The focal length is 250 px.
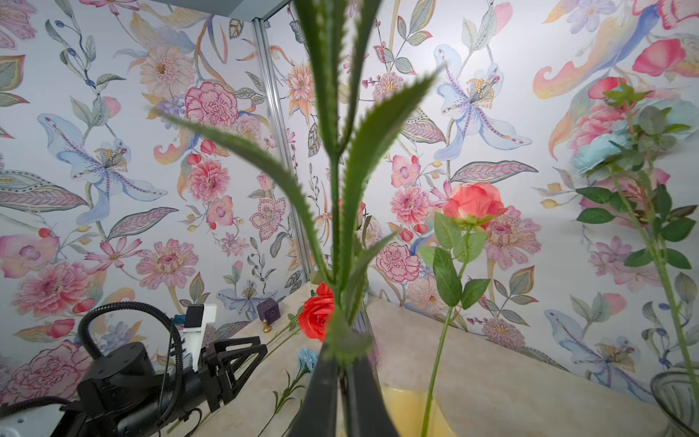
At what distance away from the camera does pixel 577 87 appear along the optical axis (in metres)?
0.429

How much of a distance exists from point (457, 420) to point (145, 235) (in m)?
0.862

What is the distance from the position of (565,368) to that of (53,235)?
3.888ft

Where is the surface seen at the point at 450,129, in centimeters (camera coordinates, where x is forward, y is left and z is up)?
(57.1, -23.3, 19.5)

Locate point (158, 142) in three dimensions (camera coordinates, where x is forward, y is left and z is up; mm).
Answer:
(659, 534, 198)

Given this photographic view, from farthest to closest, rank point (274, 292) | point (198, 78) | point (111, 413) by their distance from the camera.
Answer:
point (274, 292)
point (198, 78)
point (111, 413)

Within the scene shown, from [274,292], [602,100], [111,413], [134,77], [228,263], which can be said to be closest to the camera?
[111,413]

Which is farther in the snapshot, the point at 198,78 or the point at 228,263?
the point at 228,263

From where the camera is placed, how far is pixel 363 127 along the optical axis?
6.1 cm

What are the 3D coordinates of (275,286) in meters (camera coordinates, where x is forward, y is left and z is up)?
(1.022, 0.313, -0.263)

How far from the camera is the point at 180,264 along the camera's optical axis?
73.7 cm

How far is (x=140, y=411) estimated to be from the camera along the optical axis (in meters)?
0.327

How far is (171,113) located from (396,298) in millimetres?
866

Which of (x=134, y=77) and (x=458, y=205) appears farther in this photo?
(x=134, y=77)

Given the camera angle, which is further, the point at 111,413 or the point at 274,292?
the point at 274,292

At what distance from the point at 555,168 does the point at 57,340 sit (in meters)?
1.133

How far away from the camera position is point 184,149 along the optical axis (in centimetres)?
71.0

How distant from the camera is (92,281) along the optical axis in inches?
23.10

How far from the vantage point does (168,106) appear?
667mm

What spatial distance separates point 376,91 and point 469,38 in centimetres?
23.7

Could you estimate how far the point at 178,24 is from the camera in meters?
0.660

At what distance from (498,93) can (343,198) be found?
572 mm

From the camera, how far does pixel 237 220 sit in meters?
0.864
